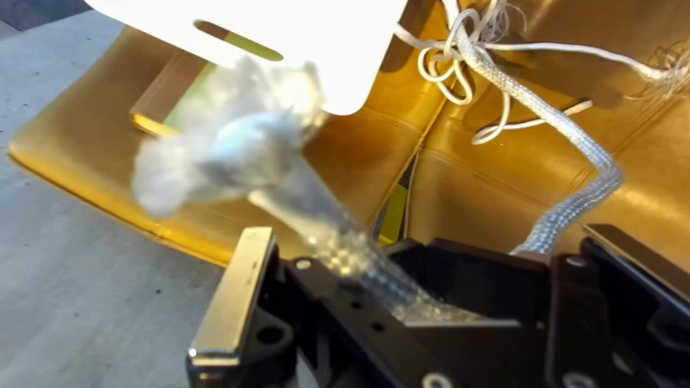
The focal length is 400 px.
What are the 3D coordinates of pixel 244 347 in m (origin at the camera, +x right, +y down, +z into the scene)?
(-0.021, 0.033, 0.085)

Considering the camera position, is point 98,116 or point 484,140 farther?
point 484,140

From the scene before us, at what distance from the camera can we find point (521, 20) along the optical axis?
427 millimetres

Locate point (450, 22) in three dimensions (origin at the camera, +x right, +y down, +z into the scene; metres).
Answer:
(0.117, -0.187, 0.432)

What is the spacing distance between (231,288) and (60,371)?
1.466ft

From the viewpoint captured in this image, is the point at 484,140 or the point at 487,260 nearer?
the point at 487,260

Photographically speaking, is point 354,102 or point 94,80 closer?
point 354,102

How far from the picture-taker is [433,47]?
0.459 m

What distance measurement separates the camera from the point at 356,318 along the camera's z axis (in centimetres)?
8.7

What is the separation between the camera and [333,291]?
0.329 feet

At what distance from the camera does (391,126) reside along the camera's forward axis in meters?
0.501

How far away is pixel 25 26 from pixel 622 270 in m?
0.909

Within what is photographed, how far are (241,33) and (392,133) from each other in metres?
0.211

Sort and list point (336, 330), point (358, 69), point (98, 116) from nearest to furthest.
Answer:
point (336, 330) < point (358, 69) < point (98, 116)

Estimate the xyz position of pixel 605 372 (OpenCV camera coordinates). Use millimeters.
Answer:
(46, 32, 70)

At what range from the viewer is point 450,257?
0.133 meters

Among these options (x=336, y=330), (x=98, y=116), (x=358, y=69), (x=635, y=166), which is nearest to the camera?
(x=336, y=330)

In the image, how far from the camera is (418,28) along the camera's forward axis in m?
0.461

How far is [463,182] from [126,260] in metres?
0.452

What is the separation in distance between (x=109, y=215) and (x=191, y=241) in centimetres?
8.9

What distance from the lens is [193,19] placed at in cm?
39.6

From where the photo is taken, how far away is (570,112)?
46.7 centimetres

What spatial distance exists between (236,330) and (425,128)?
1.490 feet
